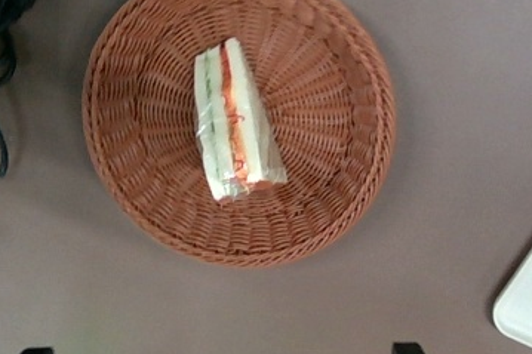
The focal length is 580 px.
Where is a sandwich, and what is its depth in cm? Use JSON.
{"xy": [237, 142], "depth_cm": 48.5}
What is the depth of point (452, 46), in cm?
54.6
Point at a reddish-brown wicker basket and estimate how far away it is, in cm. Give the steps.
Pixel: (322, 80)
Edges: (83, 114), (393, 114)
Size in pixels = 393 - 83 = 310 px
Physical size ~ 29.0 cm
Depth = focal length * physical size / size in pixels = 580 * 29.0 / 310 = 54.3 cm
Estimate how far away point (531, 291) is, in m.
0.62
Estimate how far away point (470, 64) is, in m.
0.55
